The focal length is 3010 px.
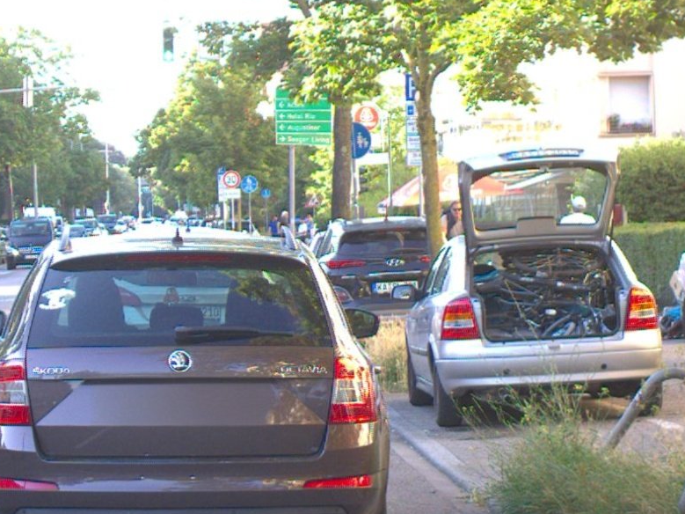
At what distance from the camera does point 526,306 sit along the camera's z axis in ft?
73.4

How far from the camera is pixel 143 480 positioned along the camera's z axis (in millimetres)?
11403

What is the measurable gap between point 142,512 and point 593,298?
38.0 feet

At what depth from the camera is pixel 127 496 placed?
11.4m

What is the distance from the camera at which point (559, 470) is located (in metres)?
14.3

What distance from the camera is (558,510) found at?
46.2 ft

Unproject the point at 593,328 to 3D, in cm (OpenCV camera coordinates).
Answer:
(184, 52, 2218)

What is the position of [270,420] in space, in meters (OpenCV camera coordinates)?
(-0.27, 0.61, 11.34)

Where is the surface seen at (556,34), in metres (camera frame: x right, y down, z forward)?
(1.84, -1.90, 26.06)

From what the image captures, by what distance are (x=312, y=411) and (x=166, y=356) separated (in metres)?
0.60

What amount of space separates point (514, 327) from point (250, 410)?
10.9 metres

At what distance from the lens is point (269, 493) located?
1143cm

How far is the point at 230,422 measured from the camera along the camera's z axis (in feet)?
37.6

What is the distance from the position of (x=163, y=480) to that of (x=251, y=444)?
1.25 feet

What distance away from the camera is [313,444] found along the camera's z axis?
452 inches

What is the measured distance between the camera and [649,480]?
44.7 ft
